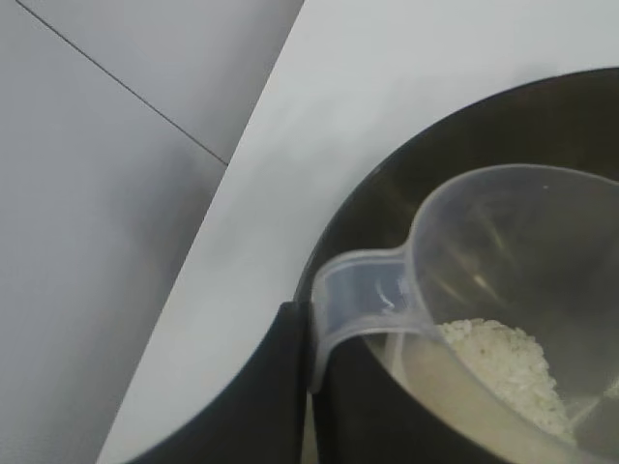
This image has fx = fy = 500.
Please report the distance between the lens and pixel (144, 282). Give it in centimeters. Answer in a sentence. Seen from the camera, pixel (144, 282) lies at a depth of 49.2 cm.
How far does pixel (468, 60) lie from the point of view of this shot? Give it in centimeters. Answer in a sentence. Pixel (468, 60) is at a depth of 33.4 cm.
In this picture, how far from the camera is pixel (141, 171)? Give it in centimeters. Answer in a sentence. Seen from the camera, pixel (141, 171) lies at a depth of 48.2 cm.
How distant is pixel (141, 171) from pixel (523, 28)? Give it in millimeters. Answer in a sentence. The real-world distance between pixel (523, 28) and pixel (141, 171) is approximately 348 mm.
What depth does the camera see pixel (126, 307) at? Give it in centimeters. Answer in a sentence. Measured from the camera, pixel (126, 307) is 47.8 cm away.
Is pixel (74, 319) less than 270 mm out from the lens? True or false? False.
